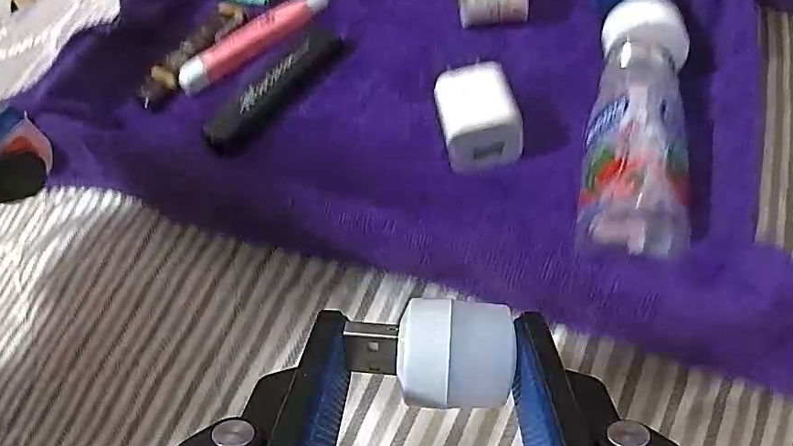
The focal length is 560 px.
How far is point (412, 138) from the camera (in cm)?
23.0
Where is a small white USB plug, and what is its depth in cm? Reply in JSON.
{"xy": [452, 354], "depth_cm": 11.0}
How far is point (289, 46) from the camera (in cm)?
27.8
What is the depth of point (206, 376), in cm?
18.8
